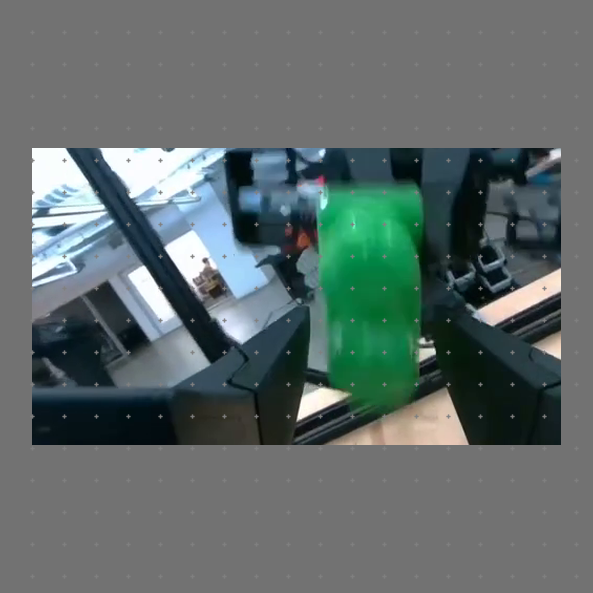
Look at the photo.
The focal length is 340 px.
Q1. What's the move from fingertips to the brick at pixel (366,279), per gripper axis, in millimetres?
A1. left 3 / up 19 / back 12

